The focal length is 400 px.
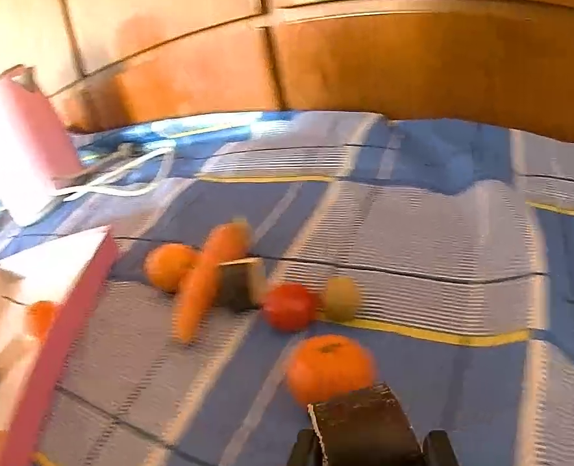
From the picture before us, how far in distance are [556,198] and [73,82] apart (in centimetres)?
78.2

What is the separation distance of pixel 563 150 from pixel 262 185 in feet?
1.004

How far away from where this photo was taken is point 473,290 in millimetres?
223

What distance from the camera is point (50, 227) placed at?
49.1cm

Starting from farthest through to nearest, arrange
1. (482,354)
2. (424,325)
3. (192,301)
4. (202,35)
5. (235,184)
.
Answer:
(202,35), (235,184), (192,301), (424,325), (482,354)

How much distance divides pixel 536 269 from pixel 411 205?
0.125 m

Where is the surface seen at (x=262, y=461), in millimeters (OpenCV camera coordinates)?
(-15, 104, 164)

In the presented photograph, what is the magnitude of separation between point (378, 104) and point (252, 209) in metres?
0.224

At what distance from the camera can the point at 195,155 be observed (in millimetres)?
508

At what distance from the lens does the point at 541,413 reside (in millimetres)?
136

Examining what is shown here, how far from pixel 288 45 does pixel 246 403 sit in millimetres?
438

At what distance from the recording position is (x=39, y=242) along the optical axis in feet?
1.511

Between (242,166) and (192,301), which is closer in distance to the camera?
(192,301)

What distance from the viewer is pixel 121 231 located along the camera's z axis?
39.8 centimetres

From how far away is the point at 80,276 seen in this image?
29.1 cm

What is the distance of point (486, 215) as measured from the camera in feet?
0.886

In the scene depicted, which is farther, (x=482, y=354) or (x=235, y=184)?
(x=235, y=184)

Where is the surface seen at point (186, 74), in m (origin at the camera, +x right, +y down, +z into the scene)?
(-0.158, -0.243, 0.557)

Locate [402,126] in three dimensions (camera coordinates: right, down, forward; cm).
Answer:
(12.2, -12.4, 42.5)

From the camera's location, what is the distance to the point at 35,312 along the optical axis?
0.260 meters

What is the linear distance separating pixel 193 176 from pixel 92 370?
0.262m

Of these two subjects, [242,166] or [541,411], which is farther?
[242,166]

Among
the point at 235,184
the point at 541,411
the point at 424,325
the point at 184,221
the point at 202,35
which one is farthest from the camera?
the point at 202,35
